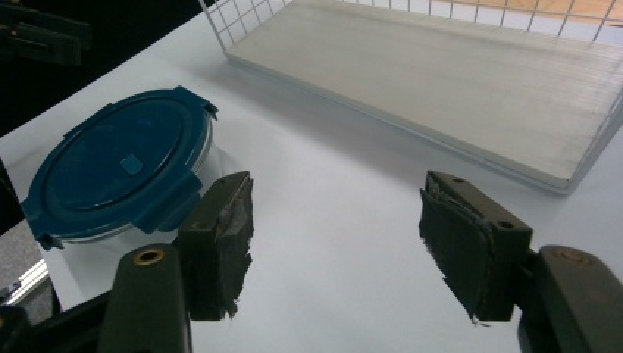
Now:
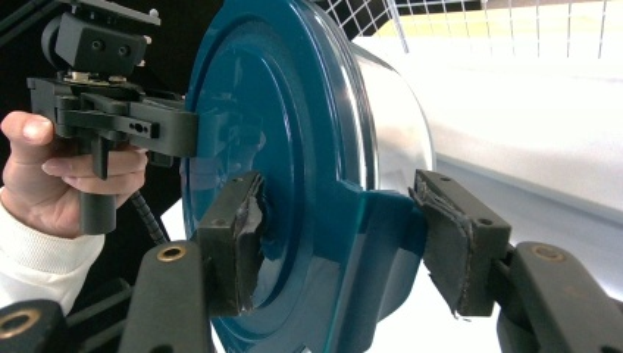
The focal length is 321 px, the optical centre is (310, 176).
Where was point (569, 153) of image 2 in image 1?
[416, 89]
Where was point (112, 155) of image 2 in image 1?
out of view
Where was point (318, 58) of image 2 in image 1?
moved
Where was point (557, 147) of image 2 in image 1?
[408, 84]
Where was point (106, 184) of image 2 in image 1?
out of view
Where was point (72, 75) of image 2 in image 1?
out of view
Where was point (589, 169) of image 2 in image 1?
[427, 102]
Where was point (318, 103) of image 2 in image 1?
moved
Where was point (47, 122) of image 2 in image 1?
out of view
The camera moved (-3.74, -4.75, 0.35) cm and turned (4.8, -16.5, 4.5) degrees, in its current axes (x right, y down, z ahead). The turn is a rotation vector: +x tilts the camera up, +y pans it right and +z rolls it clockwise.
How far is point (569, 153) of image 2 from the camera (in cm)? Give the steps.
In image 1: (416, 89)
Lens distortion: small
With the camera's turn undone = (416, 89) rotated by (-4.8, 16.5, -4.5) degrees = (521, 94)
Parallax in y = 94 − 153 = -59 px
Pixels from centre = 94 − 176 = -82 px
Depth = (focal length × move down − pixels from centre × move ahead) ÷ parallax = (321 × (-4.75) − (-82) × 0.35) ÷ (-59) = (-1524.75 − (-28.7)) ÷ (-59) = -1496.05 ÷ (-59) = 25.4 cm
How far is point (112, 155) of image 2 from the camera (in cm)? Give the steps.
In image 1: out of view, so can't triangulate
Depth ≈ 21.7 cm
